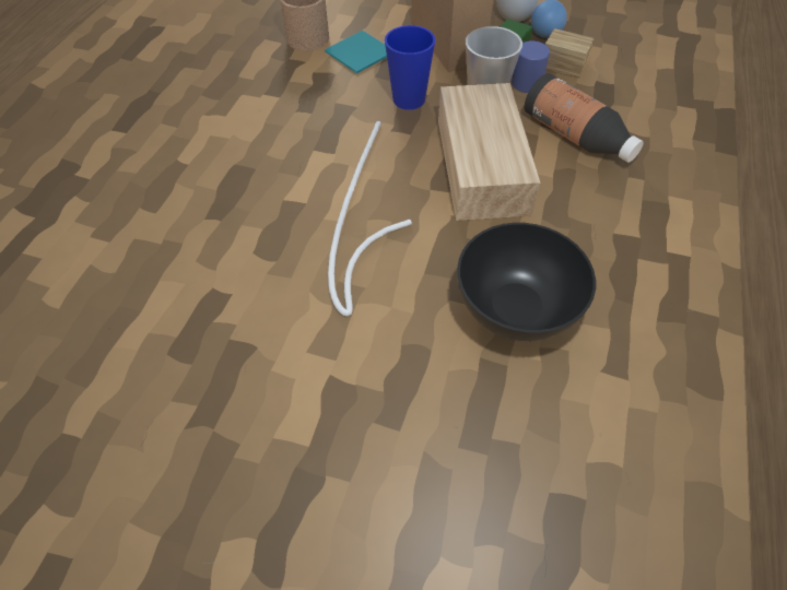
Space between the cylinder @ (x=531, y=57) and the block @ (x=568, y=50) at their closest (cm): 2.2 cm
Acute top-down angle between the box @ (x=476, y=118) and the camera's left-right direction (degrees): 86°
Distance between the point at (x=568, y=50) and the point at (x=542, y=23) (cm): 8.6 cm
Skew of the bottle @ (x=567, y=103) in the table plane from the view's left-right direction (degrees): 49°
